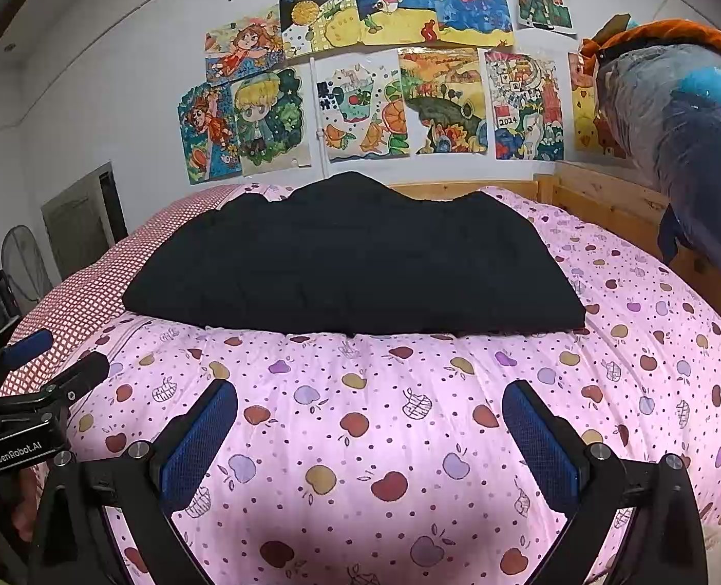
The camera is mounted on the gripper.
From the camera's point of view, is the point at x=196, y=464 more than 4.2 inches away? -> no
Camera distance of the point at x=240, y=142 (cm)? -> 96.5 centimeters
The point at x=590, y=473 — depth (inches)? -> 2.2 inches
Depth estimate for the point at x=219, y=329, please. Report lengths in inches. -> 12.1 inches
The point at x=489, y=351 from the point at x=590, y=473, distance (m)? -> 0.208 meters
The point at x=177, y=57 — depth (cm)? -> 81.5 centimeters
